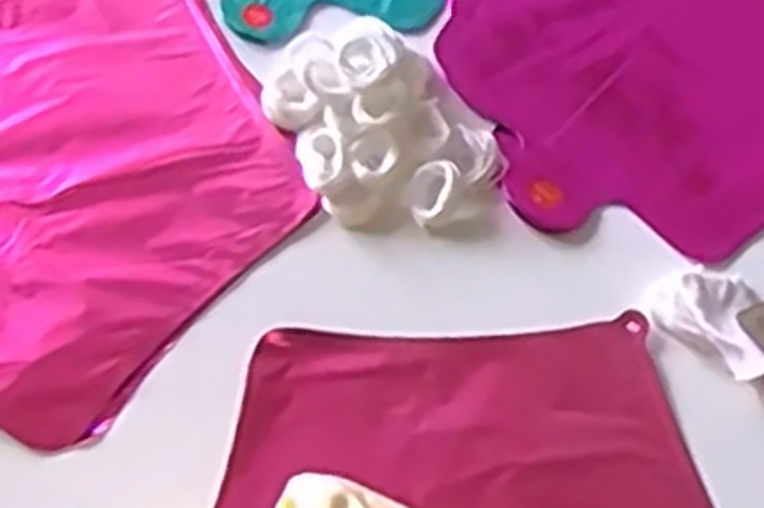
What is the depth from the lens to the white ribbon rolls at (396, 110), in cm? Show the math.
Edge pixels: (296, 39), (462, 223)
True size parallel to the image plane ~ 11.3 cm
Apparent size = sqrt((462 - 296)**2 + (223 - 39)**2) = 248 px
Focal length ~ 1110 px
Distance = focal length * true size / apparent size = 1110 * 11.3 / 248 = 50.6 cm
